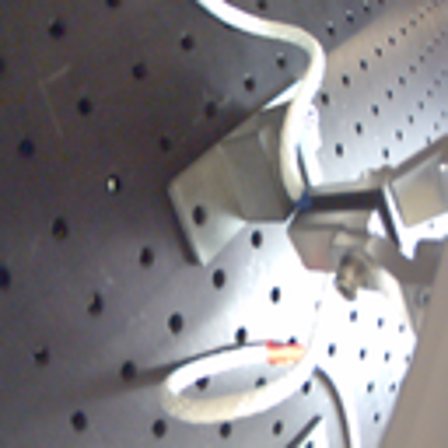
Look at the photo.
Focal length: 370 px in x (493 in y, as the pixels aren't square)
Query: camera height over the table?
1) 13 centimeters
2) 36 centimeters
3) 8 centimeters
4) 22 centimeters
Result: 1
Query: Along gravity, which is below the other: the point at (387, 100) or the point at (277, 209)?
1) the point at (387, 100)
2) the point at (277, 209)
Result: 1
